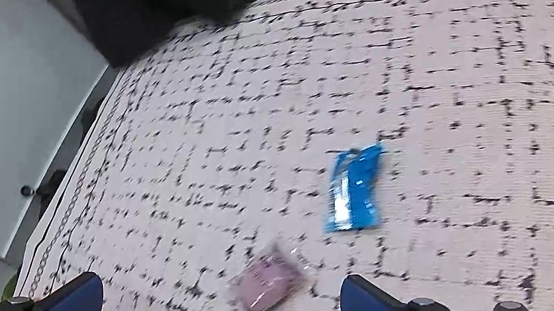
Along the camera's left-right direction, which way would the pink packet at column 268, row 278 have to move to get closer to the blue packet at column 353, row 188: right or left?
=> Right.
A scan reads the image's pixels row by row starting from the top. Which does it reach first, the pink packet at column 268, row 278 or the blue packet at column 353, row 188?
=> The blue packet.
In a mirror-image copy of this photo, is the blue packet at column 353, row 188 to the right or left of the pink packet at column 268, row 278?
=> Left.
